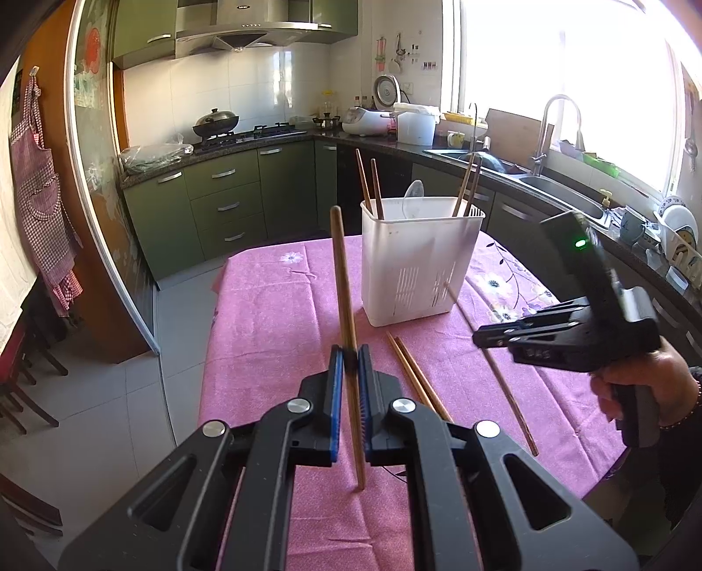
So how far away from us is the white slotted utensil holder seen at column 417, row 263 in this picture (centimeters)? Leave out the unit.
30.2
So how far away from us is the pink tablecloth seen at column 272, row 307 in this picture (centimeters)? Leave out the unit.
39.1
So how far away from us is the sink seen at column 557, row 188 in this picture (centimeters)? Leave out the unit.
84.6
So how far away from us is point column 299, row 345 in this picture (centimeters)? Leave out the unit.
33.5
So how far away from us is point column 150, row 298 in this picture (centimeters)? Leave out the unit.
133.4
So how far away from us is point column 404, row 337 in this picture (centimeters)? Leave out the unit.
34.8
